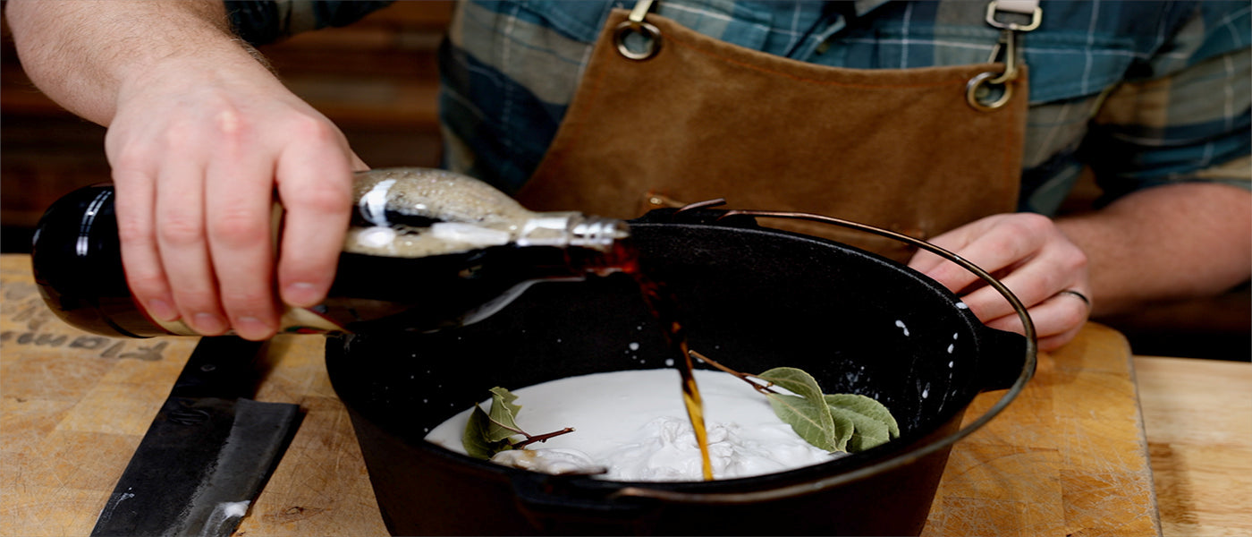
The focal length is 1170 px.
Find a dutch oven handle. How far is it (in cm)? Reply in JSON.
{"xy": [989, 379], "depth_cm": 61.4}
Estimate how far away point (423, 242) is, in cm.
57.3
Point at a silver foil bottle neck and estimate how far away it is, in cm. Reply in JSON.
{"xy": [572, 231], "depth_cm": 56.4}
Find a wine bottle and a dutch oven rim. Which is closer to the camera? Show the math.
Wine bottle: pixel (377, 268), depth ≈ 57.8 cm
Dutch oven rim: pixel (804, 486), depth ≈ 50.6 cm
Comparison: 50.6 < 57.8
Closer to the camera: dutch oven rim
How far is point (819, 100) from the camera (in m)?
0.92
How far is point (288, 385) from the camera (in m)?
0.82
